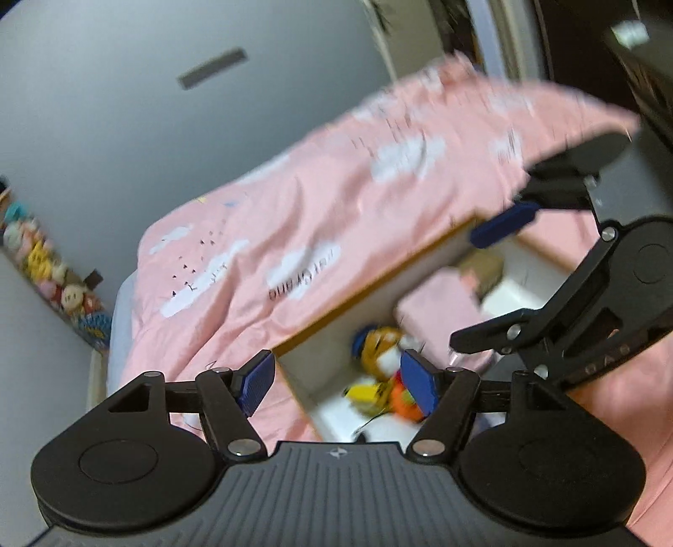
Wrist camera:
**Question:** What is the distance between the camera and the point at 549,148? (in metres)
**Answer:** 0.510 metres

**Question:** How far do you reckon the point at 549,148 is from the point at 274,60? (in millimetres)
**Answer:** 1659 millimetres

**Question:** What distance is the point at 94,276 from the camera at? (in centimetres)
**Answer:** 154.6 centimetres

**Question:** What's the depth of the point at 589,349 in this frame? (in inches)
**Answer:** 3.3 inches

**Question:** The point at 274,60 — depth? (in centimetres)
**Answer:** 151.3 centimetres

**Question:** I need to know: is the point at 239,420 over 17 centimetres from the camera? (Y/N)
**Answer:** N

